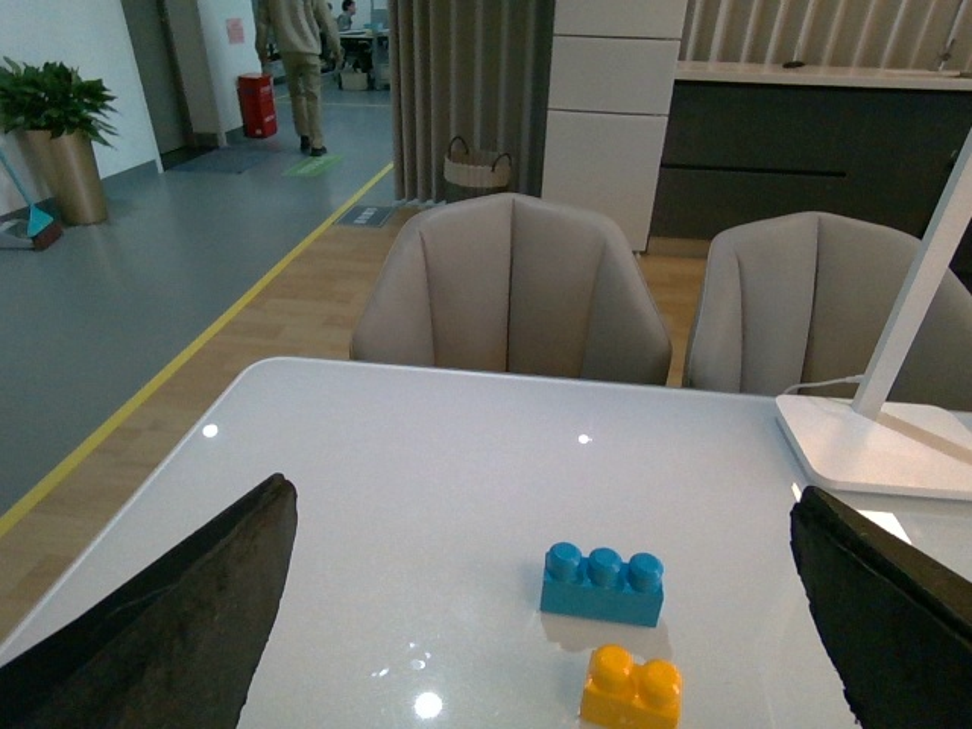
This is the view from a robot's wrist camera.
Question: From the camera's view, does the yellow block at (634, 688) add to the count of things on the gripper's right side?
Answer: yes

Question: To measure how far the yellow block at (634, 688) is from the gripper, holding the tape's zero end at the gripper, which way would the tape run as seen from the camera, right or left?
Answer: right

